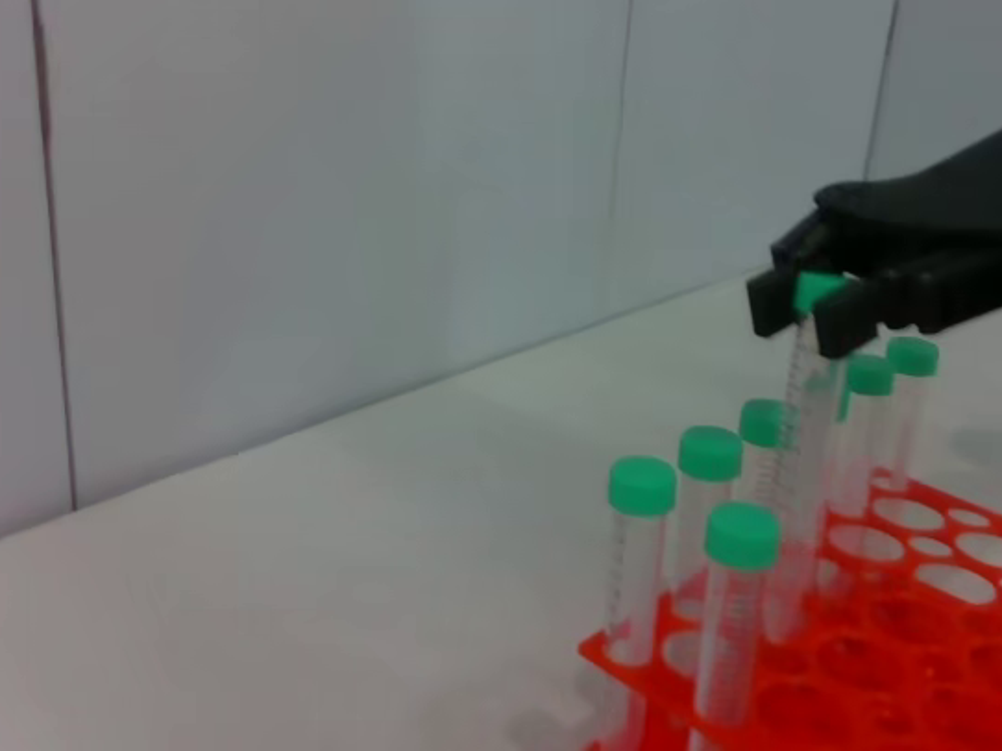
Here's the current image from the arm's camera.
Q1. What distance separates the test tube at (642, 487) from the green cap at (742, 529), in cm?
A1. 3.5 cm.

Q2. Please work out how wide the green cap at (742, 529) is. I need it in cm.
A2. 2.0 cm.

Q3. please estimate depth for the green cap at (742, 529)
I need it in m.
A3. 0.324 m.

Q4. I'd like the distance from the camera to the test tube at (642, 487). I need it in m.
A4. 0.345 m.

